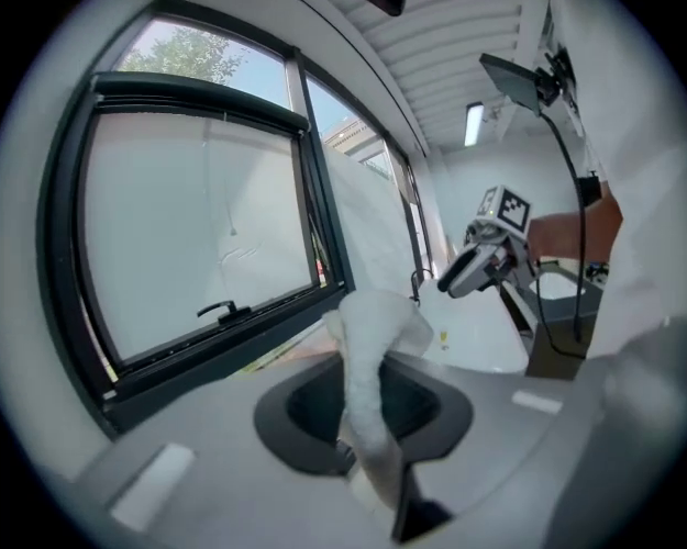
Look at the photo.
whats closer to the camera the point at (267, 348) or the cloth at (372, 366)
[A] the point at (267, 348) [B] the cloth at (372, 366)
[B]

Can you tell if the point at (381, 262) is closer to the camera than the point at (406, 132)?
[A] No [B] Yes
[B]

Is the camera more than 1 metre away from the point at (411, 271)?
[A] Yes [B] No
[A]

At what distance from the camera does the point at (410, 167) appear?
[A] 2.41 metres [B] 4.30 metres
[A]

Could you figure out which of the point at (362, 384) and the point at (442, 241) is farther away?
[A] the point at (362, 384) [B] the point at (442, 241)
[B]

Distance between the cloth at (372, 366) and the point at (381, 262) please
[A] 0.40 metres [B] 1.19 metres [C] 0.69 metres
[B]

